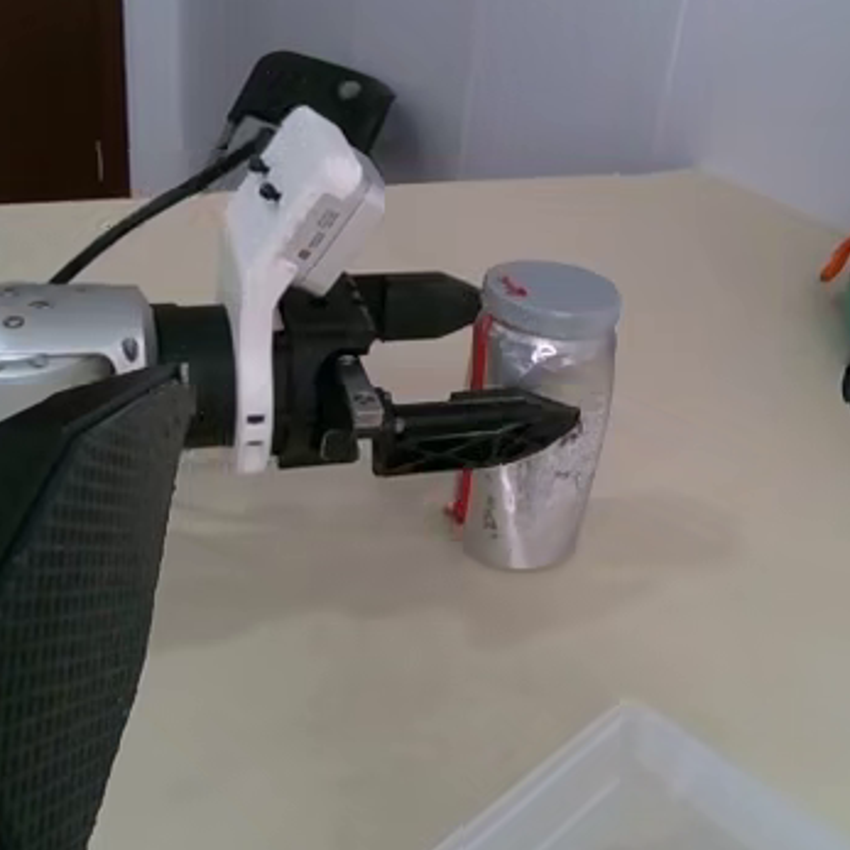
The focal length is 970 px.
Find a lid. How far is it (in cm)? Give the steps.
Pixel: (542, 297)
Endpoints: (483, 290), (621, 309)
Apparent size = sqrt((621 - 483)^2 + (309 - 290)^2) = 139 px
True size: about 5.0 cm
Distance = focal length * true size / apparent size = 970 * 5.0 / 139 = 34.9 cm
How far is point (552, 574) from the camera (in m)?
0.385
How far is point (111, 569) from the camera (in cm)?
7.9
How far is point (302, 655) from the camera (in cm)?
32.7
